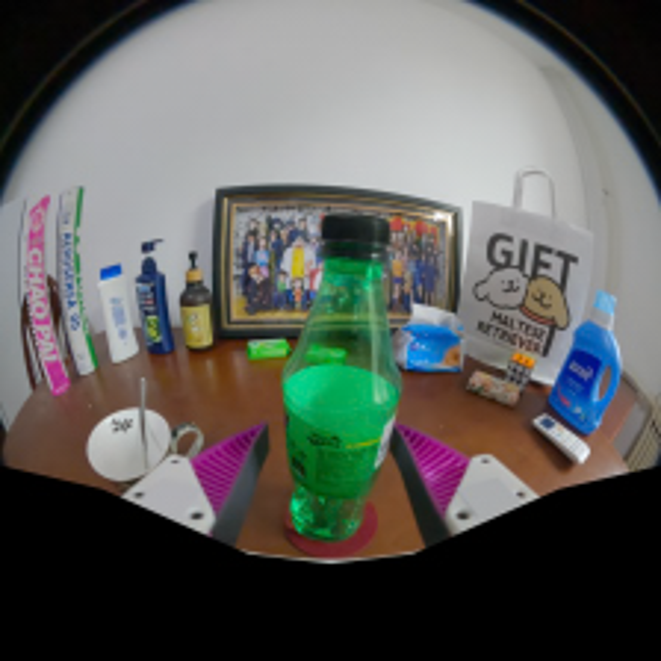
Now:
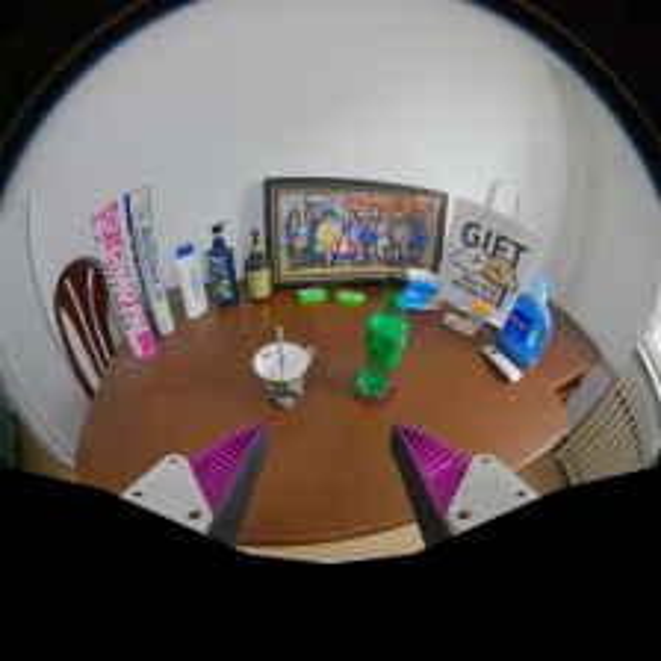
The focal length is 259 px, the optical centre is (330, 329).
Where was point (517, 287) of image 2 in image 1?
[570, 319]
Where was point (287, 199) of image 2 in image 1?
[245, 216]
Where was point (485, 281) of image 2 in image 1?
[525, 318]
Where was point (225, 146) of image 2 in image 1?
[183, 156]
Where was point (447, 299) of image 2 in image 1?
[472, 354]
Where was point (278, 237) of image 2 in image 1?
[230, 267]
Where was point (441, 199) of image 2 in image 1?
[453, 215]
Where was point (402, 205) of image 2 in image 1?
[402, 224]
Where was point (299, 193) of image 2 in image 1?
[261, 208]
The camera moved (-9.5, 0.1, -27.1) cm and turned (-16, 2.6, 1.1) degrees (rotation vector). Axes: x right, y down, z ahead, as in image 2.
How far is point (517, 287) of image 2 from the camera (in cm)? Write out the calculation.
In image 1: (570, 319)
Lens distortion: too large to triangulate
Estimated depth: about 61.3 cm
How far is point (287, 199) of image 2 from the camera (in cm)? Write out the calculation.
In image 1: (245, 216)
Lens distortion: too large to triangulate
Estimated depth: about 69.9 cm
